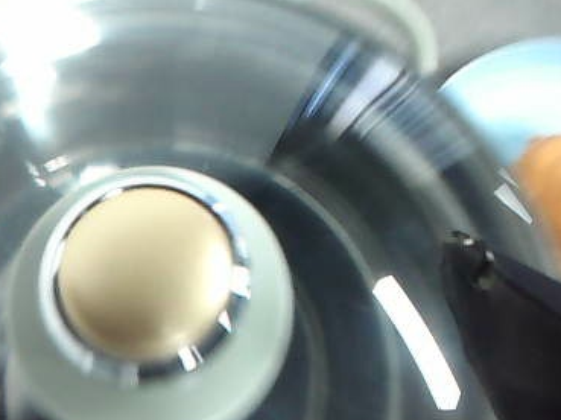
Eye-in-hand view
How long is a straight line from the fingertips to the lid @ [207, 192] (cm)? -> 3.5 centimetres.
